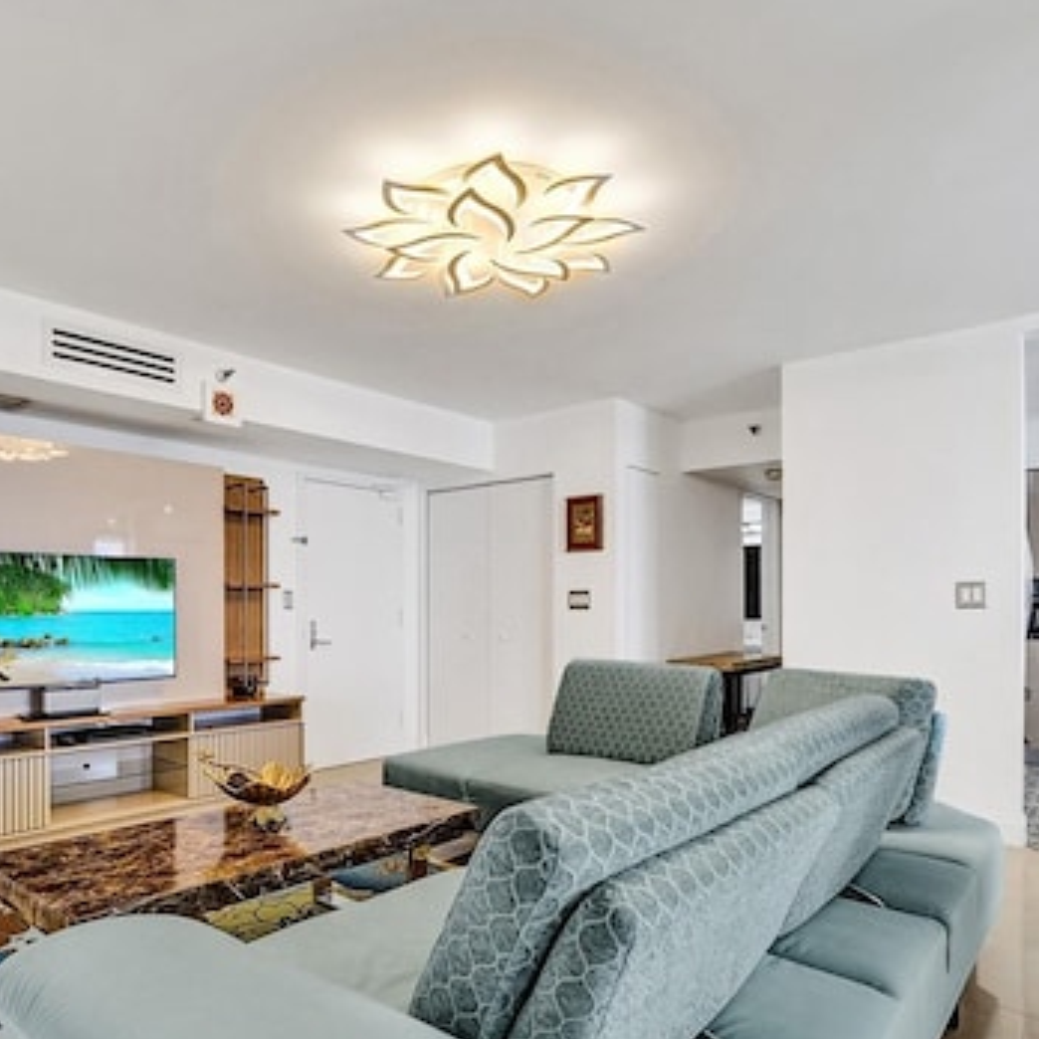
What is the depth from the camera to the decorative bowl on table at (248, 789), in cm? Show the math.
Edge pixels: (198, 762), (311, 772)
True size parallel to the image plane ≈ 36.1 cm
Size in pixels = √((311 − 198)² + (772 − 762)²) = 113 px
Focal length ≈ 820 px
Distance = focal length × true size ÷ size in pixels = 820 × 36.1 ÷ 113 = 262.0 cm
